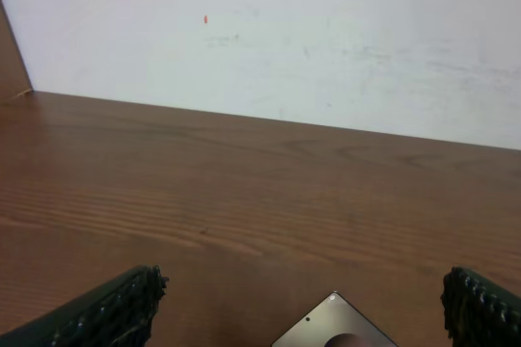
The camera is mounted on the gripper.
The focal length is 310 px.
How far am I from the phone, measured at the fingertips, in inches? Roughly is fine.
around 7in
